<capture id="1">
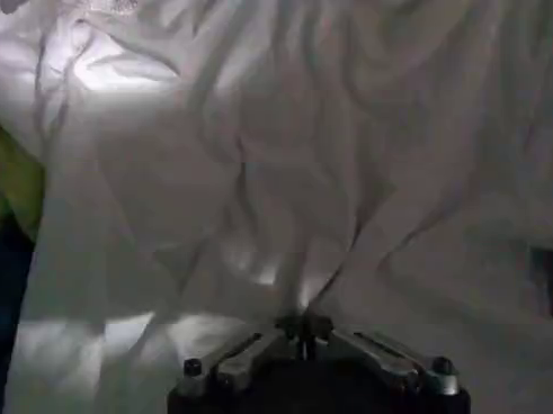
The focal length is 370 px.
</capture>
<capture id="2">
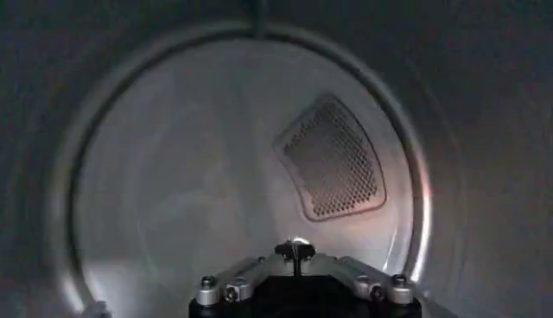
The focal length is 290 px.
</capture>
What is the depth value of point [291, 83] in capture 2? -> Its depth is about 19.9 centimetres.
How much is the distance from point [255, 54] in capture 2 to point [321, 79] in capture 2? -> Straight line: 4.8 centimetres.
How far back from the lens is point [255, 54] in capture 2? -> It's 19.7 centimetres away.
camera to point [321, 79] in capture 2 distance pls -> About 19.8 centimetres.
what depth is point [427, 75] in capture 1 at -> It's about 17.0 centimetres away.
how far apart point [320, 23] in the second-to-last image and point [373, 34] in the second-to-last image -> It's about 2.5 centimetres.
